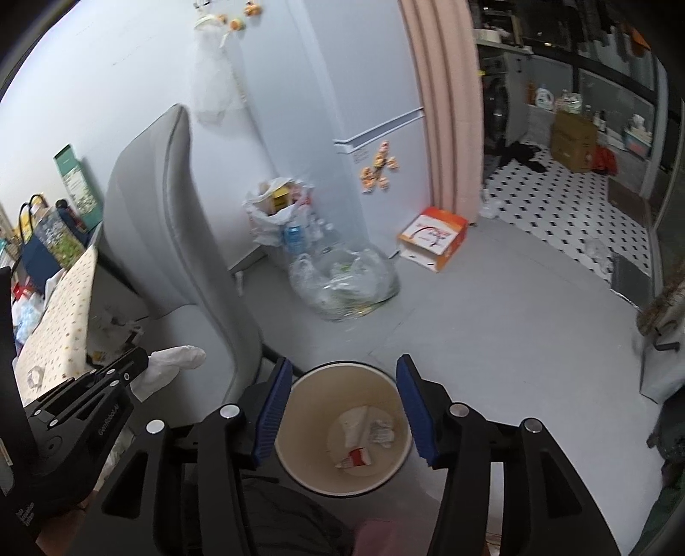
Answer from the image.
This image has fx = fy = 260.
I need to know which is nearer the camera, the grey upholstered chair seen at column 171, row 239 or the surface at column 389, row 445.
grey upholstered chair seen at column 171, row 239
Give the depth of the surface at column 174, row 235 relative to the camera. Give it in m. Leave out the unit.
0.305
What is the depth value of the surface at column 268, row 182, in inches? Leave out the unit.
43.0
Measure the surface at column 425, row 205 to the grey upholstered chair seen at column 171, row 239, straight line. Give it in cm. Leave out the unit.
109.7
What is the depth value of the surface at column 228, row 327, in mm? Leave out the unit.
433
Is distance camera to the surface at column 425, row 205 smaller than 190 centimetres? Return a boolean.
True
